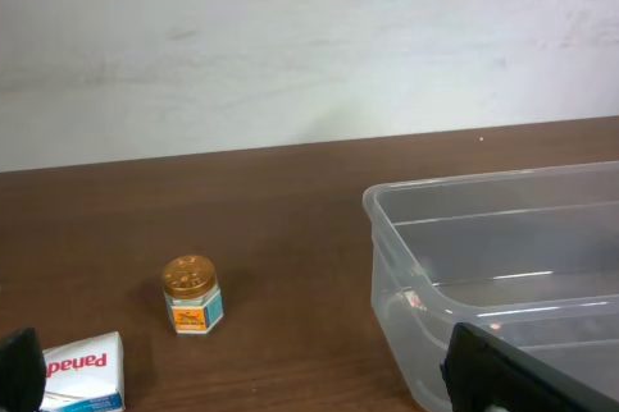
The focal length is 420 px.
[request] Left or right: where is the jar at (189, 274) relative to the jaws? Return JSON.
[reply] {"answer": "left"}
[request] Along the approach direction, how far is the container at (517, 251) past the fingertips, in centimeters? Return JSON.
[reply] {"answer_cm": 20.4}
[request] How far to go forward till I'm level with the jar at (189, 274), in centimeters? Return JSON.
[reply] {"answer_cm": 17.4}
